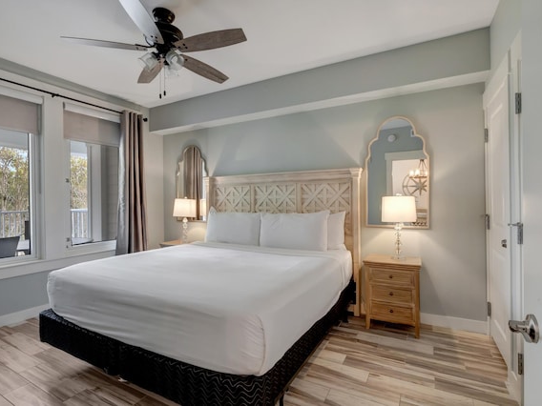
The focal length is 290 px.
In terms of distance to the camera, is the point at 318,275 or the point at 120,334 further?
the point at 318,275

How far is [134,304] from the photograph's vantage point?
1731mm

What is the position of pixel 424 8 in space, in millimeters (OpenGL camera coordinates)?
(1203, 1533, -2256)

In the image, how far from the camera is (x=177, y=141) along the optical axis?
4.72 m

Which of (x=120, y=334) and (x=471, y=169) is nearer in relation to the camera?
(x=120, y=334)

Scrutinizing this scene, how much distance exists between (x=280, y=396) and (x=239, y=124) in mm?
3366

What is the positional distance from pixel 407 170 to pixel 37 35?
12.4 ft

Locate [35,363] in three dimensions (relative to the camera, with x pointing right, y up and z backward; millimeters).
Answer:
(-1877, -1283, -2280)

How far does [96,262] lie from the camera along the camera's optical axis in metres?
2.45

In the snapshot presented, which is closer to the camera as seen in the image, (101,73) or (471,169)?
(471,169)

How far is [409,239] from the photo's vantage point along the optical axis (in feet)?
9.97

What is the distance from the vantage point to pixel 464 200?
2821 millimetres

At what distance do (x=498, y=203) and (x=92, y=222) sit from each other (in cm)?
483

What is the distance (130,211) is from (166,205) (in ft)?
2.87

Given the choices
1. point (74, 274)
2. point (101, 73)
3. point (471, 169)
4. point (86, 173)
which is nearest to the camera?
point (74, 274)

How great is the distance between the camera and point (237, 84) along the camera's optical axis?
369cm

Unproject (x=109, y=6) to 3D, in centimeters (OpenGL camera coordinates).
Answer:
(-123, 150, -218)

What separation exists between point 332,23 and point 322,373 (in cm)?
280

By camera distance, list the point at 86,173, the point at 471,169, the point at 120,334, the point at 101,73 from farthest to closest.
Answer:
the point at 86,173 > the point at 101,73 > the point at 471,169 > the point at 120,334

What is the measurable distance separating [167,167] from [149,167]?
0.30 meters

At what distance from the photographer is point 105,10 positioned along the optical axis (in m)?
2.24

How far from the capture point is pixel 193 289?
5.77ft

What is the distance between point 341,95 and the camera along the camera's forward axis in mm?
3130
